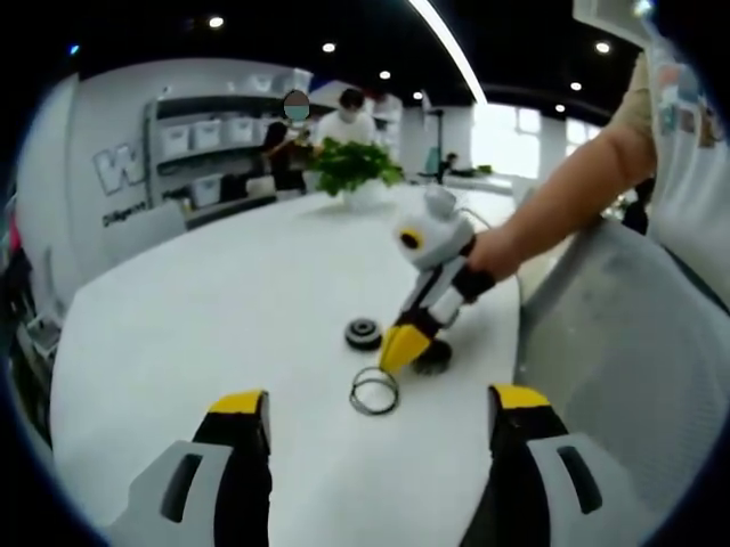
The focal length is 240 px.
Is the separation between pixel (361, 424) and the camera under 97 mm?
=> No.
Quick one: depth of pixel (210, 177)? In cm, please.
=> 172.8 cm.
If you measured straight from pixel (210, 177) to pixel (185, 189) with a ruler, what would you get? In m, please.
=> 0.331 m.
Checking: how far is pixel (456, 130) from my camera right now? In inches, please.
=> 161.5 in.
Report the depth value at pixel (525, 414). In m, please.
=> 0.074 m.
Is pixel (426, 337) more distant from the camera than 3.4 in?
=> Yes.
